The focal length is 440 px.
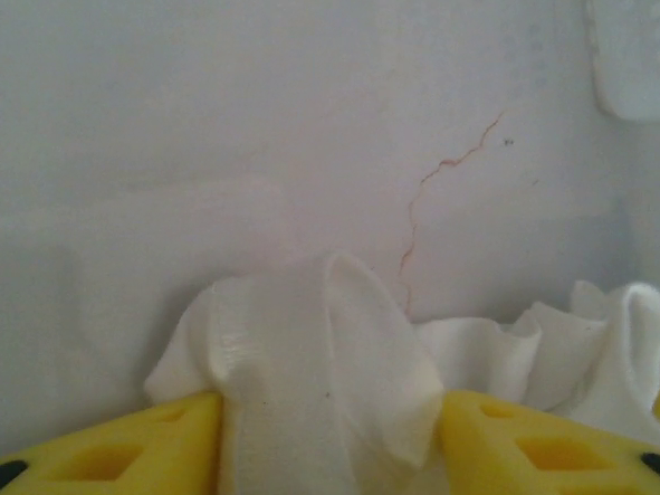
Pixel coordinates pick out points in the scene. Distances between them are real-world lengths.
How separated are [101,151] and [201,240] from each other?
27 mm

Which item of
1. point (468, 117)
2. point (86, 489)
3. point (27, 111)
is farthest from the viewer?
point (468, 117)

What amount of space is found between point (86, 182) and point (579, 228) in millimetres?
205

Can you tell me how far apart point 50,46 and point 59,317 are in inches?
2.02

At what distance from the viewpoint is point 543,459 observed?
0.072 m

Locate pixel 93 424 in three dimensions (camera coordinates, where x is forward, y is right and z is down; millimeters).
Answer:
(81, -45, 33)

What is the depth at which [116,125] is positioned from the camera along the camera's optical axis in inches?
3.46

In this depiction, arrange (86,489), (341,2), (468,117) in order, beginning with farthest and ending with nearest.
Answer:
(468,117)
(341,2)
(86,489)

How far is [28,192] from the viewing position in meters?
0.078

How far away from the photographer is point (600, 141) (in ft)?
0.753

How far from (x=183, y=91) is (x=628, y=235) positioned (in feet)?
0.807

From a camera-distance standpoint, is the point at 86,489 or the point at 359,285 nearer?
the point at 86,489

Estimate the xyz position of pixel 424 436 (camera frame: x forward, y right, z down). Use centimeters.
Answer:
(8.4, 1.8, 3.6)

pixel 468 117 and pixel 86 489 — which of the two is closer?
pixel 86 489

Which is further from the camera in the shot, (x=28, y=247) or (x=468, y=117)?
(x=468, y=117)

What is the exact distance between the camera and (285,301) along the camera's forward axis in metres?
0.084

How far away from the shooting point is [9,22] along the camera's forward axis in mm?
78

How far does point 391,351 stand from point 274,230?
0.137ft

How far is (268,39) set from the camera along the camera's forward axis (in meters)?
0.112

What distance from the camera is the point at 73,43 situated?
84 mm

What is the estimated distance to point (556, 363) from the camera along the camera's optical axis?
0.134m

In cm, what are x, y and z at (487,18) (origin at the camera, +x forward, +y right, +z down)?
(17.4, 6.3, -9.1)

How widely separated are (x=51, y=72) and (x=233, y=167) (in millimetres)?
39
